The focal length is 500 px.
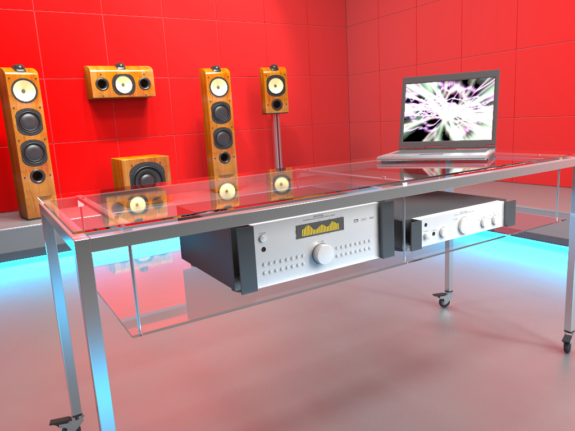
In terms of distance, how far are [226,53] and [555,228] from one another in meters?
3.17

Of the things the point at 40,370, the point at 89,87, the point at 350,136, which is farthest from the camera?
the point at 350,136

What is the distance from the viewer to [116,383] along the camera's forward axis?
5.55ft

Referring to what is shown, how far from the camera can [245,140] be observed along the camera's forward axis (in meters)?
4.85

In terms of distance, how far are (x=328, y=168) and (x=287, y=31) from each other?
375cm

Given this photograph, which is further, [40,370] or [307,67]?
[307,67]

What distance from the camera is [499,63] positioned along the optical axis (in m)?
3.84

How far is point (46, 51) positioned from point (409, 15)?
10.2 ft

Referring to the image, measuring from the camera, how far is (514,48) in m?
3.72

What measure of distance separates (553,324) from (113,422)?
1716 mm

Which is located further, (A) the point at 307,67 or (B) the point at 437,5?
(A) the point at 307,67

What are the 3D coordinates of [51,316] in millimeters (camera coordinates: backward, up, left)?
(-2336, -473, 1105)

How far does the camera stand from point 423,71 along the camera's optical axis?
4.49m

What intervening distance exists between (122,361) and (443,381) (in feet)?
3.75

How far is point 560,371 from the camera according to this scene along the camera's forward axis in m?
1.61

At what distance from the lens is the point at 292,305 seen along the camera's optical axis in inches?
90.5

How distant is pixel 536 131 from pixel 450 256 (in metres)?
2.08

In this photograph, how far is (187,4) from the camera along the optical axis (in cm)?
437

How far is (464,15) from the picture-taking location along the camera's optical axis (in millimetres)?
4044

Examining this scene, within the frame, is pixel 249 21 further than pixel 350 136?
No

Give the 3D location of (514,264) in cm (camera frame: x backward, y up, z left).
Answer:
(-270, -27, -123)

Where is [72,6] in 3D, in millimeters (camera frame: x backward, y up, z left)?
(-3901, 1639, 1687)

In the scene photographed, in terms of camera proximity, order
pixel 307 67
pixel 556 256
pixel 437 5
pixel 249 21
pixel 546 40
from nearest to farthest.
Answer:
pixel 556 256 → pixel 546 40 → pixel 437 5 → pixel 249 21 → pixel 307 67
